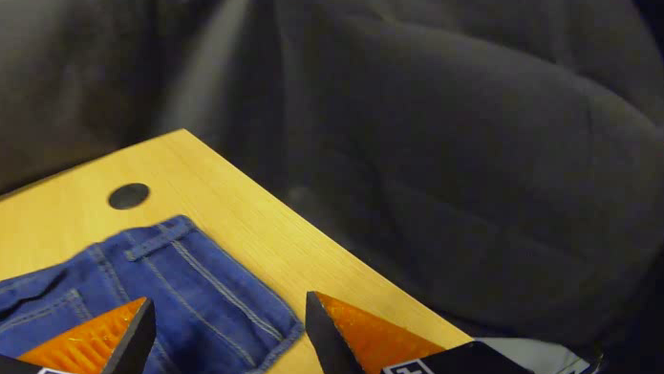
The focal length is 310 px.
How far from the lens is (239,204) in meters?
0.307

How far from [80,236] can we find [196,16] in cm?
43.1

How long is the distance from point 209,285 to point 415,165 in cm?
45.6

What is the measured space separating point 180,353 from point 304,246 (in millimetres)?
146

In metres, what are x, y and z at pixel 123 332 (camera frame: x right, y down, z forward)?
(-0.075, 0.068, 0.087)

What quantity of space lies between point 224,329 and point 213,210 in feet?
0.503

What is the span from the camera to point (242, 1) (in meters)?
0.456

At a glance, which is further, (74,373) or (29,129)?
(29,129)

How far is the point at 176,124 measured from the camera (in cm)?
46.8

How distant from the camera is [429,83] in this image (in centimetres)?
48.7

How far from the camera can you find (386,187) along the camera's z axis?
0.622 m

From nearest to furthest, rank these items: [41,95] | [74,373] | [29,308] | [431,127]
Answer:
1. [74,373]
2. [29,308]
3. [41,95]
4. [431,127]

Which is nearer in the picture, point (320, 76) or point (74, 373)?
point (74, 373)

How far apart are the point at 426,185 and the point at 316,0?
0.434 m

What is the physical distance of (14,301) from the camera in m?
0.131

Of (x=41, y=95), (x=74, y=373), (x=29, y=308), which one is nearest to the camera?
(x=74, y=373)

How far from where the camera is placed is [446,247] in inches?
23.25

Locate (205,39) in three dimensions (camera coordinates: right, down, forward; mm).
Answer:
(-200, -293, 441)

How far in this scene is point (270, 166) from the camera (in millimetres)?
708

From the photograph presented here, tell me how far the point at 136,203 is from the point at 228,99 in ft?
1.076

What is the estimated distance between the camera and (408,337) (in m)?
0.106

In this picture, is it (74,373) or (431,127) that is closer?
(74,373)

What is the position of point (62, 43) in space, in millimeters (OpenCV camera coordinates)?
(-323, -214, 232)
